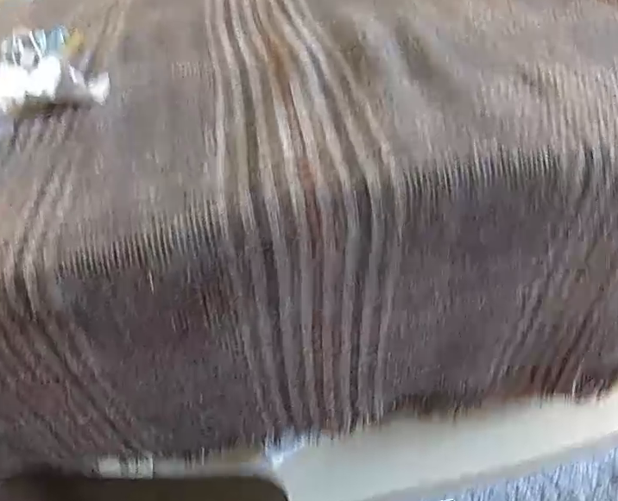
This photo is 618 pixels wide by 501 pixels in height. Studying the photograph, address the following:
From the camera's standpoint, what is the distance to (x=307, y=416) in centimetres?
26.1

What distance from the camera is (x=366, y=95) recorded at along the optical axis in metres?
0.208

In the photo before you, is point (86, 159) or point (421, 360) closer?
point (86, 159)

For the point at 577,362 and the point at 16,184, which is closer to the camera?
the point at 16,184

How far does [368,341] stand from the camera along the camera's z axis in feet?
0.731

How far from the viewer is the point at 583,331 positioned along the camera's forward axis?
0.244 metres

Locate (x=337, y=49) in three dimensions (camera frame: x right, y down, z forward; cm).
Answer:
(1.6, -9.7, 24.3)

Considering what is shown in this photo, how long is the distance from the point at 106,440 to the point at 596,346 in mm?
267

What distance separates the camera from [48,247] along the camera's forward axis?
17.3 centimetres

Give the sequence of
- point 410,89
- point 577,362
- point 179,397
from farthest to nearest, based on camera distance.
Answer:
1. point 577,362
2. point 179,397
3. point 410,89

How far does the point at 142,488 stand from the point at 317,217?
0.190 m

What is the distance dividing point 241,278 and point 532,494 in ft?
1.366

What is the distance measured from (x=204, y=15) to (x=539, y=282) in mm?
249

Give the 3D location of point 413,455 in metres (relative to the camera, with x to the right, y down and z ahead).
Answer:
(0.095, 0.171, 0.428)

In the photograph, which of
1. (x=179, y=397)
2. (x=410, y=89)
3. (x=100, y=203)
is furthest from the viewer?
(x=179, y=397)

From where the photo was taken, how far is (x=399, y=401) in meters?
0.268

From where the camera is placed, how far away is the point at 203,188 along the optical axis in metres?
0.180

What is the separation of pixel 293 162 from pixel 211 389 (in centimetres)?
11.0

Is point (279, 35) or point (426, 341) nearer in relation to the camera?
point (426, 341)

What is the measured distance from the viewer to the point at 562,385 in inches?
10.98

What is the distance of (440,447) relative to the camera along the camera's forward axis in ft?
1.409

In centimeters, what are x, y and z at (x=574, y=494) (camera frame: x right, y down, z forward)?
(27.1, 21.6, 43.4)

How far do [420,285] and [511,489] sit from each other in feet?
1.166
